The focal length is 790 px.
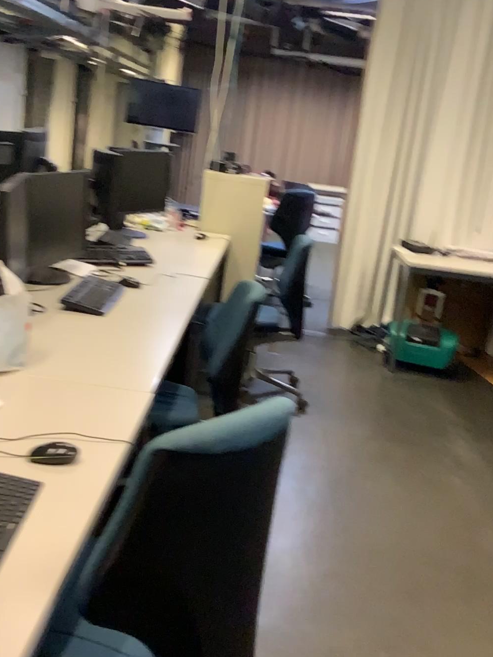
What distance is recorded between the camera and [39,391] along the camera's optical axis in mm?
1974

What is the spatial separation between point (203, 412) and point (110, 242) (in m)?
1.06

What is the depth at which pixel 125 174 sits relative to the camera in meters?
4.50

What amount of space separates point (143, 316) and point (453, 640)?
57.0 inches

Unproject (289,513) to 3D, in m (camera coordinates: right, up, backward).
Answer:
(0.17, -0.72, -3.08)

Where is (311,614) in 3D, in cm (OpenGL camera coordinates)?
(20, -88, -244)

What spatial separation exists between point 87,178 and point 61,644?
2650 mm

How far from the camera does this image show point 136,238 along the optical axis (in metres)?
4.10

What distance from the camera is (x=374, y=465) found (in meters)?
3.66

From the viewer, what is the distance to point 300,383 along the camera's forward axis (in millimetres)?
4675

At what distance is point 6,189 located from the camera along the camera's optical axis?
2352mm

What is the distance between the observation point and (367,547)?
9.54 ft

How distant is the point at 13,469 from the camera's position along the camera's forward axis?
1.53m

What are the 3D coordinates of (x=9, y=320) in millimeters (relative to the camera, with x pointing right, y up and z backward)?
(-621, 22, -2062)

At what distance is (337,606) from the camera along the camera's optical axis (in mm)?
2506
